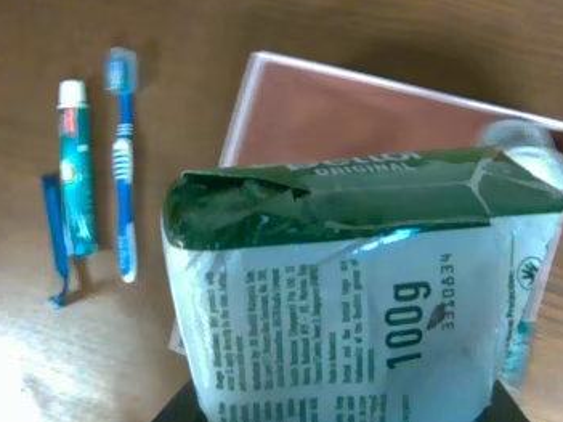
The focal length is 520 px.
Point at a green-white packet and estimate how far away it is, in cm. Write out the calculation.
Location: (345, 260)
Edge pixels: (182, 332), (521, 311)
Span in pixels = sqrt((521 - 182)**2 + (332 - 311)**2) = 340 px
Actual span ~ 4.3 cm
Depth = focal length * actual span / span in pixels = 520 * 4.3 / 340 = 6.6 cm
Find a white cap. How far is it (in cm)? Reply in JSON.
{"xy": [71, 85], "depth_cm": 42.9}
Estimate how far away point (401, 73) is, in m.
0.39
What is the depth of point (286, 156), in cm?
35.2
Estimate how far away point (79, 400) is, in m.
0.44
